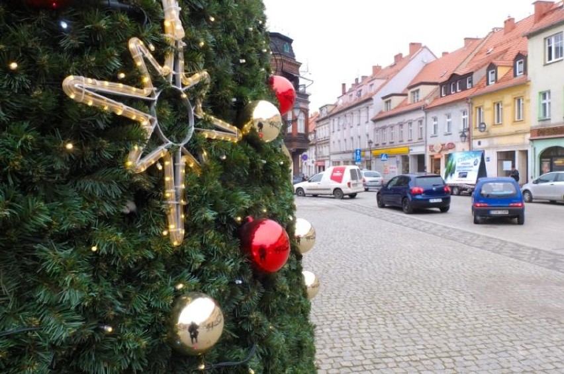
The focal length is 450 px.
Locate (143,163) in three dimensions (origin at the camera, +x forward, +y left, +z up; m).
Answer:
(1.28, 0.39, 0.07)

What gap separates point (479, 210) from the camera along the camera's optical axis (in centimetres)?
1322

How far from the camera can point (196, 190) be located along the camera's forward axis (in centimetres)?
143

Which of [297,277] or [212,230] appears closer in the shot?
[212,230]

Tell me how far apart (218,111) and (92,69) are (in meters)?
0.57

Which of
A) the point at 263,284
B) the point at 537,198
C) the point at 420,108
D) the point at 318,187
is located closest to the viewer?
the point at 263,284

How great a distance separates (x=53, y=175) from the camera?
3.71 ft

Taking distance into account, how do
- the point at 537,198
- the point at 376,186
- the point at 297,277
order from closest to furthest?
1. the point at 297,277
2. the point at 537,198
3. the point at 376,186

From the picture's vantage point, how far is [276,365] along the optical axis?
5.81ft

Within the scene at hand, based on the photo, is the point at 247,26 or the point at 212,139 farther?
the point at 247,26

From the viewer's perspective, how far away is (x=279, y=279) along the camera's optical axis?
1.84m

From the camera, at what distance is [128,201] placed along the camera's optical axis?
50.9 inches

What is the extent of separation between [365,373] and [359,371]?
0.06m

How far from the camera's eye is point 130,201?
130 cm

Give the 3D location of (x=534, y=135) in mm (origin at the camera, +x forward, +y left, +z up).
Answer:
(26859, -14985, 3083)

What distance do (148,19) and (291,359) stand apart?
145 centimetres

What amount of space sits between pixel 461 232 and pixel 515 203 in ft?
8.06

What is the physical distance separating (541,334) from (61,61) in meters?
4.95

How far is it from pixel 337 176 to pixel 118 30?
2470cm

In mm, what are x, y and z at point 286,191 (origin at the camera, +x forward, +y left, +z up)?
(2076, -20, -23)

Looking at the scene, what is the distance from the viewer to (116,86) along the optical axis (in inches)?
48.5

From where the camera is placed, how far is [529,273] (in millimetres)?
7199
